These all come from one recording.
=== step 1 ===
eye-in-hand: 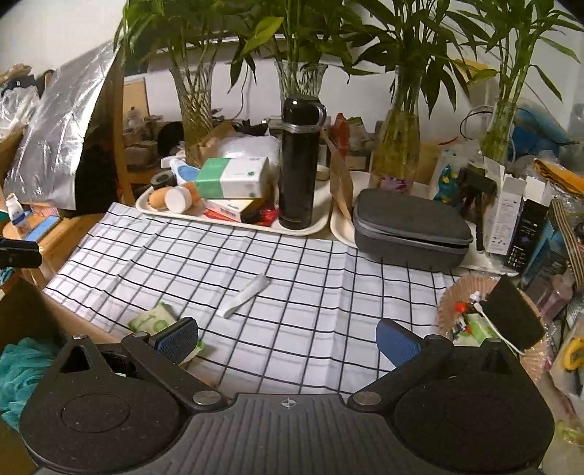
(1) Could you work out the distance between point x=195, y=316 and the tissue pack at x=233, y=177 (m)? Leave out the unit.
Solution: 0.263
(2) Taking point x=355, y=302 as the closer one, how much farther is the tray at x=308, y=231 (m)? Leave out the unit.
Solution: 0.101
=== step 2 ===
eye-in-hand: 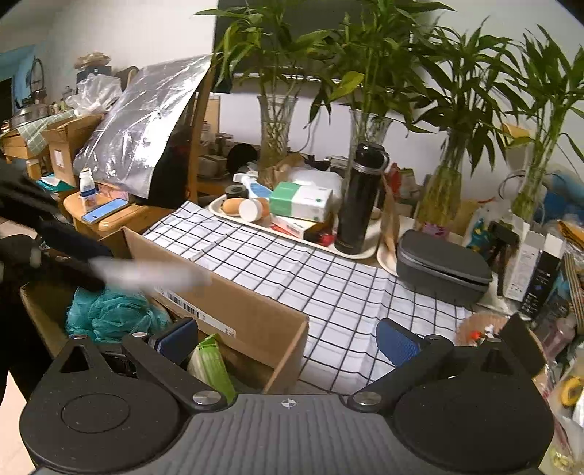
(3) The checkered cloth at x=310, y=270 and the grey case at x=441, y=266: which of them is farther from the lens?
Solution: checkered cloth
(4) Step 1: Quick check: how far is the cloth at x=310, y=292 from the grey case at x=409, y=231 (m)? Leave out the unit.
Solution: 0.180
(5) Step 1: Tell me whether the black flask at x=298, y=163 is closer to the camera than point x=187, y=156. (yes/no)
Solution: Yes
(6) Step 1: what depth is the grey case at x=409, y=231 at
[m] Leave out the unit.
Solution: 0.394
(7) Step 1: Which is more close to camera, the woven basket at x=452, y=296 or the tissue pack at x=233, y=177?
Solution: woven basket
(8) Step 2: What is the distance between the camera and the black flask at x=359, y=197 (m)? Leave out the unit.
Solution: 0.531
